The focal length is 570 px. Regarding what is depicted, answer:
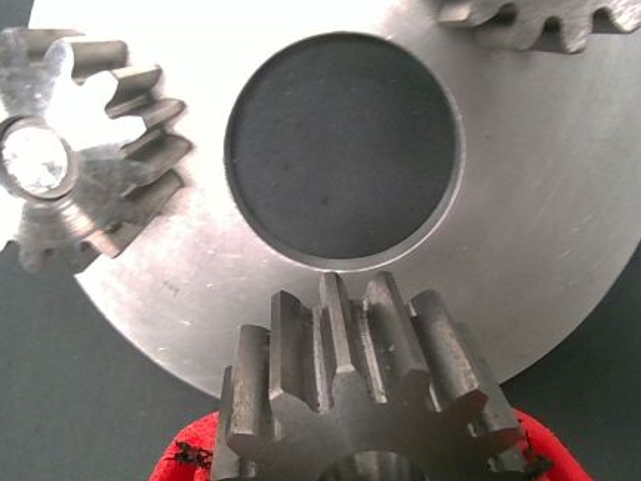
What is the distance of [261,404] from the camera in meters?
0.075

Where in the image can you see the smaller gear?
(354, 468)

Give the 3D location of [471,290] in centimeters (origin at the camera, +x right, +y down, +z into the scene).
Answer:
(3.6, 1.2, 13.5)

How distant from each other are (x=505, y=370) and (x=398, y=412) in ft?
0.264

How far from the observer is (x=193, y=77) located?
118 millimetres

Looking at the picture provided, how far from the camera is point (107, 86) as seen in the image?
9.3 cm

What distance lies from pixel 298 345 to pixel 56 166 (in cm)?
5.4

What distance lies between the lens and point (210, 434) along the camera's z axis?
8.1cm

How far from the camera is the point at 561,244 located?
0.428ft

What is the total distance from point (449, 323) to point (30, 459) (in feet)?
0.467

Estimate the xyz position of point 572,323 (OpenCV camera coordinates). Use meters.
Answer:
(0.061, 0.020, 0.137)

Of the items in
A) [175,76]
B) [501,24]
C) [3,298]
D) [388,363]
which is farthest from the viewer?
[3,298]

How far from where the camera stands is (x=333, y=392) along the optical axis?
0.226ft

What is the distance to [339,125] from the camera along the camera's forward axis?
0.128 meters

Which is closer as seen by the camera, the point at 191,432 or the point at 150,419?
the point at 191,432

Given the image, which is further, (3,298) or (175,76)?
(3,298)

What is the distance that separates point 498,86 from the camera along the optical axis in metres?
0.120

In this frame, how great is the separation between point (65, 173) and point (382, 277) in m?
0.058
